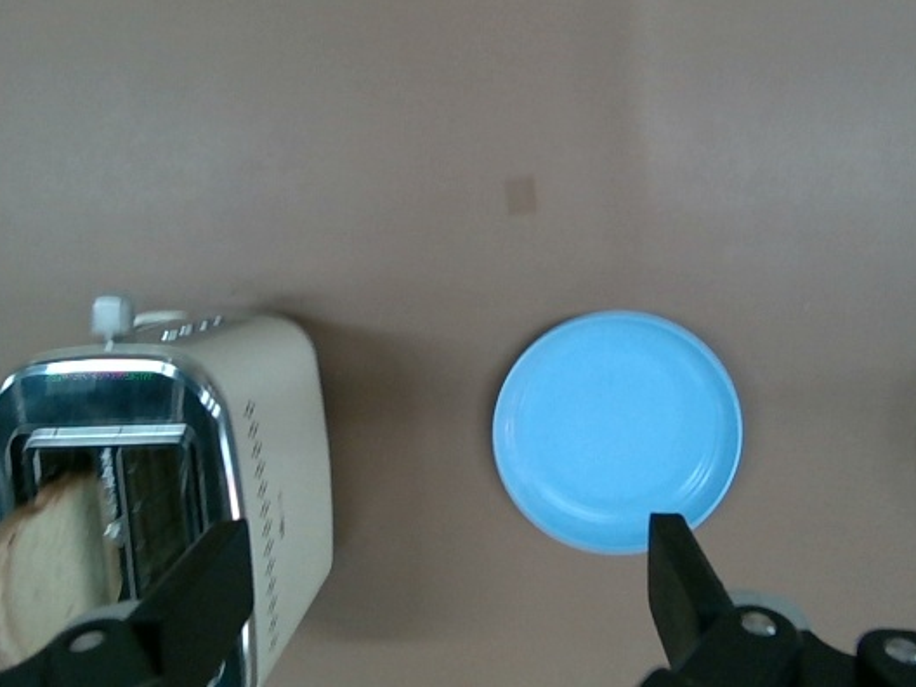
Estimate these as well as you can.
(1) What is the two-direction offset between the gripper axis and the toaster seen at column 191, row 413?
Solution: 168 millimetres to the left / 37 millimetres down
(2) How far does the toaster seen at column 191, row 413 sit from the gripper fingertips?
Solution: 283 millimetres
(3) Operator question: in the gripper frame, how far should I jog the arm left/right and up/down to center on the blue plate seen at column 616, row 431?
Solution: 108 millimetres to the right / 97 millimetres down
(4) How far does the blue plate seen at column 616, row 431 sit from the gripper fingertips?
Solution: 407 millimetres
